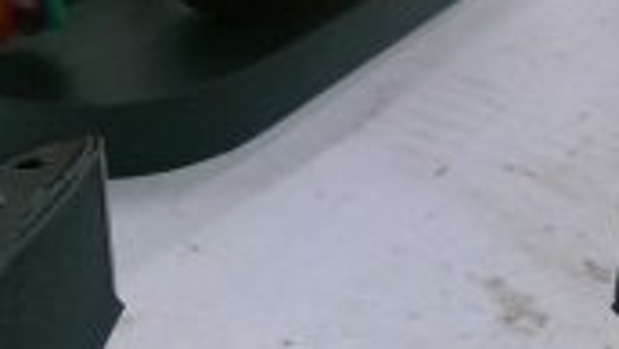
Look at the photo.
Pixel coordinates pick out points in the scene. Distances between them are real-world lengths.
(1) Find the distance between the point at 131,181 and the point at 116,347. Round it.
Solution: 7 cm
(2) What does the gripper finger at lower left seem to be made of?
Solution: It looks like dark grey plastic, possibly 3D-printed.
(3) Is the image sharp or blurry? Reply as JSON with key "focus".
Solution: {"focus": "blurry"}
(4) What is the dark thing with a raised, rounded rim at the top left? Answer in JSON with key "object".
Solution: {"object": "a dark tray or shallow container"}
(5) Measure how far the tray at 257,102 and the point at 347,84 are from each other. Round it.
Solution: 5 cm
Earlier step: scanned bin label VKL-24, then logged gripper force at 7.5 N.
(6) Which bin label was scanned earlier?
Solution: The bin label scanned earlier was VKL-24.
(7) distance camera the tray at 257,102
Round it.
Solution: 27 cm
